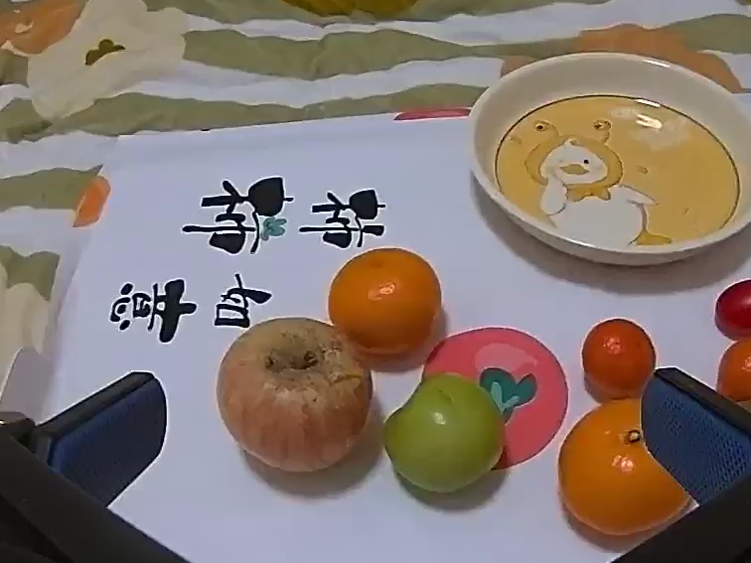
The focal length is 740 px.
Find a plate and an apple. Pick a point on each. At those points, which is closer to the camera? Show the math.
Plate: at (623, 157), depth ≈ 47.8 cm
Apple: at (295, 392), depth ≈ 30.4 cm
Comparison: 30.4 < 47.8
Closer: apple
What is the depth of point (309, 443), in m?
0.303
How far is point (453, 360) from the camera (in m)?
0.382
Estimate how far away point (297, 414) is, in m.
0.301
